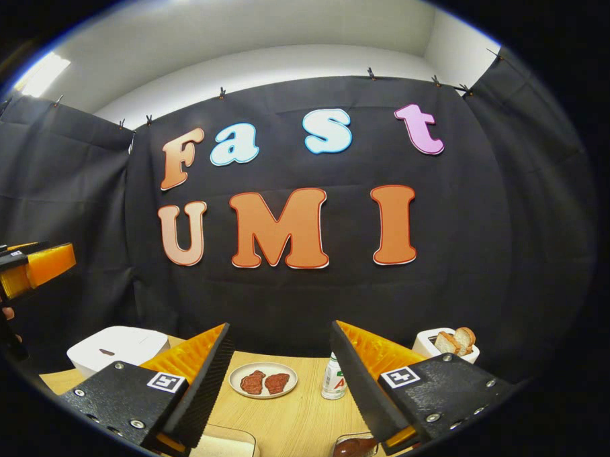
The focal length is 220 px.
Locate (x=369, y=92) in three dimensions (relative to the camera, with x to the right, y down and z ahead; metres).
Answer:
(0.306, -0.664, 0.736)

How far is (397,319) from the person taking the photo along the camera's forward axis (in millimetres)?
639

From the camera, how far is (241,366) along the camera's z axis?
0.490 metres

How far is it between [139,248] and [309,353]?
884 mm

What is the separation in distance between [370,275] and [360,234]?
0.154 meters

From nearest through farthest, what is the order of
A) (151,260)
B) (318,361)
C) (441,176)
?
(318,361) → (441,176) → (151,260)

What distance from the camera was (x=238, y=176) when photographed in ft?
2.491

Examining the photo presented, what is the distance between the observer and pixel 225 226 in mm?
750

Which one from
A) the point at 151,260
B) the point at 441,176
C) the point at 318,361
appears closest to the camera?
the point at 318,361

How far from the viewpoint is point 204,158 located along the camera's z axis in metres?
0.786

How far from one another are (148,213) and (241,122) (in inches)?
23.98

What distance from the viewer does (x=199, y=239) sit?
0.757m

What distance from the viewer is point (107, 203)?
0.746 meters

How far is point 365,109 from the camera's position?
2.391 ft

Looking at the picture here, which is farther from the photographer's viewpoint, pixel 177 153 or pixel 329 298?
pixel 177 153

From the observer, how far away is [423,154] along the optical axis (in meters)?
0.683

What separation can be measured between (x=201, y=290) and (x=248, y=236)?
321 mm

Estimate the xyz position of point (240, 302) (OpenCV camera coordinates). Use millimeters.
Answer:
(-230, 308, 724)

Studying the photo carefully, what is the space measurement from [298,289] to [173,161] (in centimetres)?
81.3

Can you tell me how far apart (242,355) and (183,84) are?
1.628m

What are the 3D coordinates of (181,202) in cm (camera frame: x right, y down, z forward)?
(-50.2, -12.5, 78.0)

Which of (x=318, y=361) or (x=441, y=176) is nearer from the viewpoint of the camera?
(x=318, y=361)

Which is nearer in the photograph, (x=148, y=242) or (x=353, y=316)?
(x=353, y=316)
